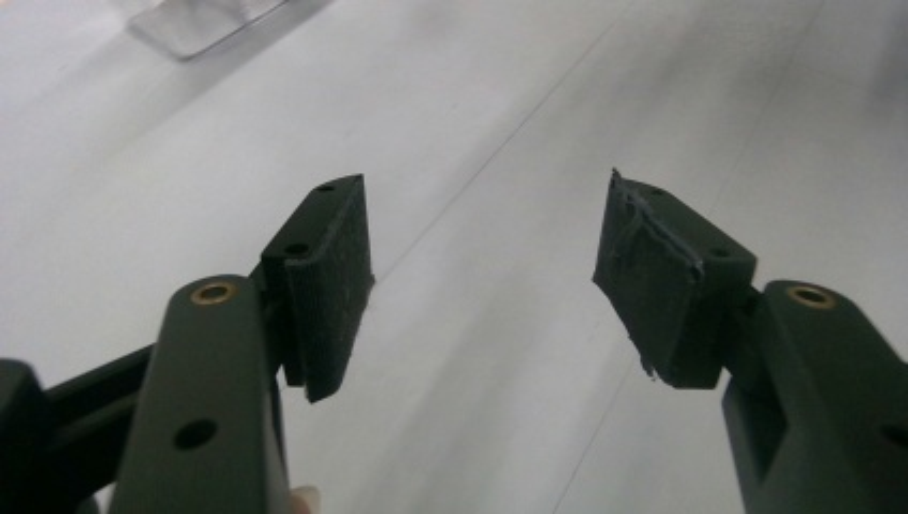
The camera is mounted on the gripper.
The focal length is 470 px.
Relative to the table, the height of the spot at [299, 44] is 0.0 cm.
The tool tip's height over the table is 6.8 cm.
